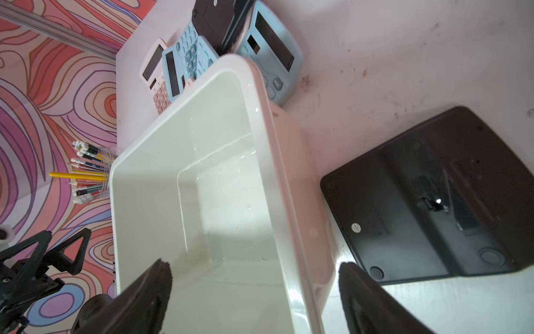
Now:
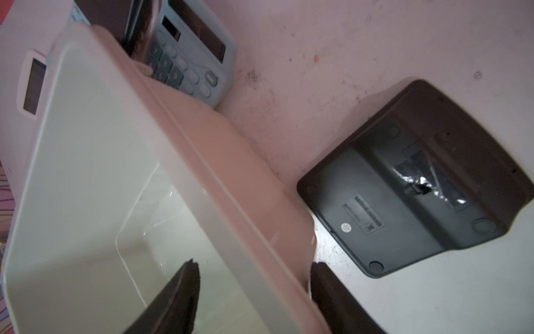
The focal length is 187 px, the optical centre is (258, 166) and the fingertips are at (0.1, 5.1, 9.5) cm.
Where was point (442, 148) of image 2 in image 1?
[462, 172]
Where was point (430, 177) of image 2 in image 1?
[444, 196]
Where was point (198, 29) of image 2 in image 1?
[273, 45]
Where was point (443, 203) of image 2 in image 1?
[453, 224]
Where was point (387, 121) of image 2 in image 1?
[415, 137]
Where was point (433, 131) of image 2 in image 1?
[460, 156]
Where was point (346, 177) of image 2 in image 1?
[365, 181]
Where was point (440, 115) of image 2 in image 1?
[471, 141]
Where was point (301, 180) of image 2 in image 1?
[325, 176]
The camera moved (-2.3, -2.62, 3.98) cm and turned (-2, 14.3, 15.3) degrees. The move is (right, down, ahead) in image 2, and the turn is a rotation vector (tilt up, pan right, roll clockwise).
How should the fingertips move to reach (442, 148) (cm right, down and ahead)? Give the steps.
Same point in image 1: (462, 172)
Lens distortion: small
Without the rotation = (462, 172) rotated by (2, -14.3, -15.3) degrees = (376, 127)
Disparity in x = 376 - 442 = -66 px
Pixels from centre = 376 - 258 = 118 px
Depth = (focal length · move right - pixels from centre · move ahead) / disparity = (187 · (-2.3) - 118 · 3.98) / (-66) = (-430.1 - 469.64) / (-66) = -899.74 / (-66) = 13.6 cm
Right of the camera ≈ 13.5 cm
Down from the camera ≈ -1.2 cm
From the fingertips = (right, down, depth) - fingertips = (13.5, -1.2, 13.6) - (0.1, 5.1, 9.5) = (13.4, -6.3, 4.1) cm
Between the fingers? no
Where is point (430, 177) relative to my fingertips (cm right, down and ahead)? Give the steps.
Same point in image 1: (444, 196)
Lens distortion: small
Without the rotation = (444, 196) rotated by (2, -14.3, -15.3) degrees = (369, 149)
Disparity in x = 369 - 430 = -61 px
Pixels from centre = 369 - 258 = 111 px
Depth = (focal length · move right - pixels from centre · move ahead) / disparity = (187 · (-2.3) - 111 · 3.98) / (-61) = (-430.1 - 441.78) / (-61) = -871.88 / (-61) = 14.3 cm
Right of the camera ≈ 13.3 cm
Down from the camera ≈ 0.8 cm
From the fingertips = (right, down, depth) - fingertips = (13.3, 0.8, 14.3) - (0.1, 5.1, 9.5) = (13.2, -4.3, 4.8) cm
Between the fingers? no
